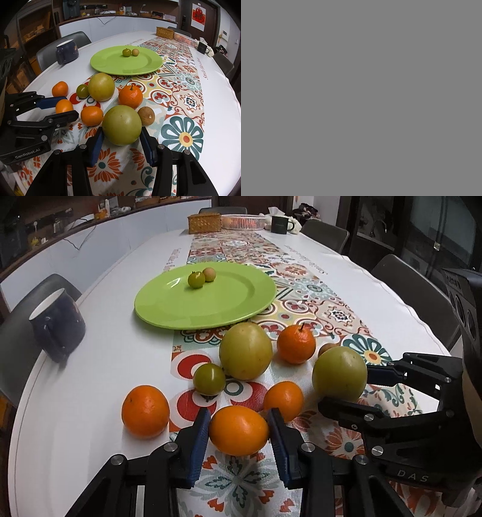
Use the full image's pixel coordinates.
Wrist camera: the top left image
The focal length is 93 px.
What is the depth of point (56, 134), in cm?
13.1
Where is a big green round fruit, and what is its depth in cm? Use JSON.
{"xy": [122, 126], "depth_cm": 8.8}
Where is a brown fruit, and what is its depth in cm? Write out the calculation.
Position in the image: (146, 116)
Edge pixels: (143, 106), (150, 125)
Size in the image = sqrt((150 - 143)^2 + (125 - 106)^2) = 20 px
Actual size: about 2.8 cm
Distance = focal length * actual size / size in the image = 93 * 2.8 / 20 = 13.0 cm
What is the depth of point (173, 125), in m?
0.138
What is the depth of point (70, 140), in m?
0.126
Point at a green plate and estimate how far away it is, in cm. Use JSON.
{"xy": [126, 66], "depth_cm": 24.3}
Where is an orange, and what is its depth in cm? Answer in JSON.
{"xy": [64, 106], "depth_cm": 12.1}
